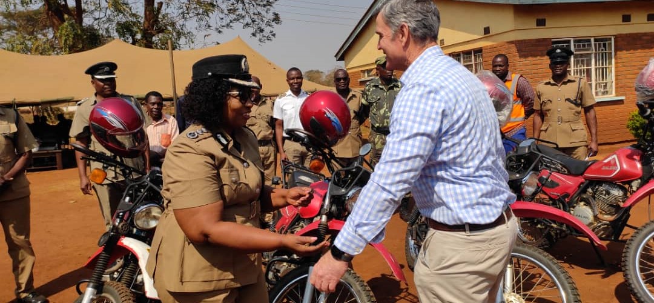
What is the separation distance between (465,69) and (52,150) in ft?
44.9

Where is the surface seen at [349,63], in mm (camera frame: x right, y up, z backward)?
(792, 3157, -17750)

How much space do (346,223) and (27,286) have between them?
141 inches

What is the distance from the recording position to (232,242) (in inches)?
72.3

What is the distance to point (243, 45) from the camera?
15758mm

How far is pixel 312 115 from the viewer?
3.56 m

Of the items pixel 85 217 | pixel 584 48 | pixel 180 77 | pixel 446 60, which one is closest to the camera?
pixel 446 60

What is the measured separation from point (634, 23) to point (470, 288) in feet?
37.4

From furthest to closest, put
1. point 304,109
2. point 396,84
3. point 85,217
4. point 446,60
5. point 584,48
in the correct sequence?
point 584,48 > point 85,217 > point 396,84 > point 304,109 > point 446,60

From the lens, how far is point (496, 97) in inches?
157

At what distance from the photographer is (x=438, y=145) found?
172cm

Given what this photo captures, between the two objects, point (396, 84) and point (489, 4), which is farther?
point (489, 4)

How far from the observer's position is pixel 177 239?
1.97 metres

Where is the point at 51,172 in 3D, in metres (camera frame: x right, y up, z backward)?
(-6.90, -0.52, -12.41)

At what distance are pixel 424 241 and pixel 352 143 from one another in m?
4.24

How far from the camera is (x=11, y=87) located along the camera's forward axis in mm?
12586

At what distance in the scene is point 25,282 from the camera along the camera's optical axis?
409 cm

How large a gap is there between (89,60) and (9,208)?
10850 mm

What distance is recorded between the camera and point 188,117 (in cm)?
205

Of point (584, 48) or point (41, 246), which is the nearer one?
point (41, 246)

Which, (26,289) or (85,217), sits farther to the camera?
(85,217)

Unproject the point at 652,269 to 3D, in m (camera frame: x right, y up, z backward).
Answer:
(2.37, -0.86, -3.61)

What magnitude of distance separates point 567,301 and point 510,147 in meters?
2.20
